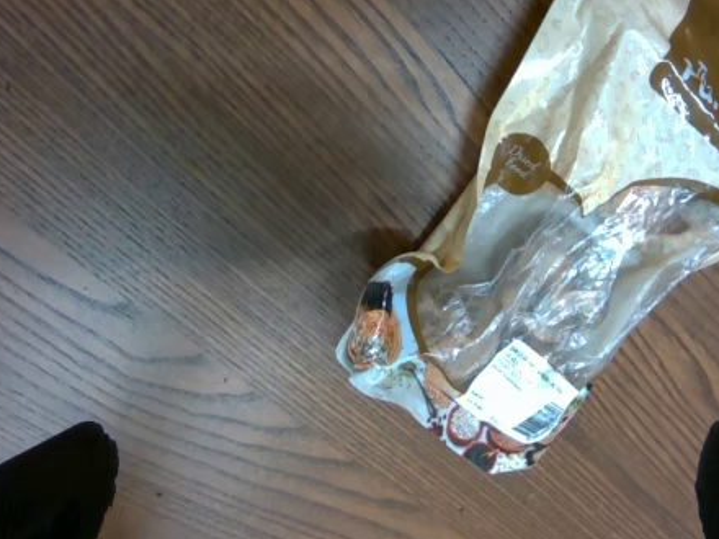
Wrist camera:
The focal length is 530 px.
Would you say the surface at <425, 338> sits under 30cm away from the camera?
Yes
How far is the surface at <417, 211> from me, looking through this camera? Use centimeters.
22.3cm
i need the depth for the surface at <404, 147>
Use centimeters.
21.3cm
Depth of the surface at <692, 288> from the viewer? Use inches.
9.5in
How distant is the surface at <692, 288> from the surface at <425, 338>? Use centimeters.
13.6cm
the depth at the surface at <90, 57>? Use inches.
7.8in
